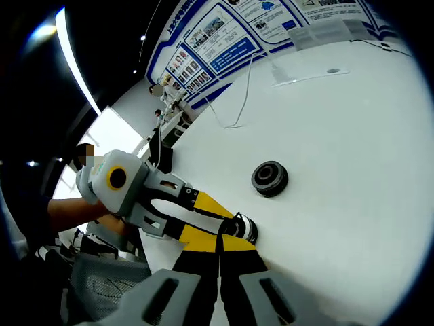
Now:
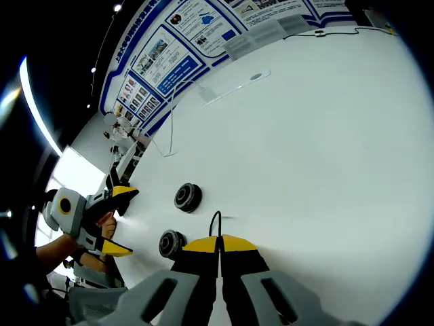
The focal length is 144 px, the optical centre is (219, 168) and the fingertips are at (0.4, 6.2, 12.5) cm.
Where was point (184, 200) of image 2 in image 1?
[269, 180]
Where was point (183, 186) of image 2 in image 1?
[266, 163]
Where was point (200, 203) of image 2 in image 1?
[285, 188]
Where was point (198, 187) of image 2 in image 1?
[284, 168]
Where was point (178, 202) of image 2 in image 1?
[259, 182]
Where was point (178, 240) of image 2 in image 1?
[251, 227]
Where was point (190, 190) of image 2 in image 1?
[278, 171]
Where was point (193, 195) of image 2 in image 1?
[282, 177]
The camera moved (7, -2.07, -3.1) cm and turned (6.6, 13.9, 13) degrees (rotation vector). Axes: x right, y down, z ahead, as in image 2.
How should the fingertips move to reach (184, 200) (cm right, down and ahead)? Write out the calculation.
Same point in image 1: (269, 180)
Lens distortion: too large to triangulate
Depth ≈ 19.3 cm
Right of the camera ≈ -5.0 cm
Down from the camera ≈ 4.4 cm
Offset = (right, down, depth) − fingertips = (-5.0, 4.4, 19.3) − (0.4, 6.2, 12.5) = (-5.4, -1.8, 6.8) cm
Would closing now pinch that exact spot? no
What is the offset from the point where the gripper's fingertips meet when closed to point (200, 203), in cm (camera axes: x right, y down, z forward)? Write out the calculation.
Same point in image 1: (285, 188)
Lens distortion: too large to triangulate
Depth ≈ 19.7 cm
Right of the camera ≈ -2.7 cm
Down from the camera ≈ 4.9 cm
Offset = (right, down, depth) − fingertips = (-2.7, 4.9, 19.7) − (0.4, 6.2, 12.5) = (-3.1, -1.3, 7.2) cm
Would closing now pinch that exact spot? no
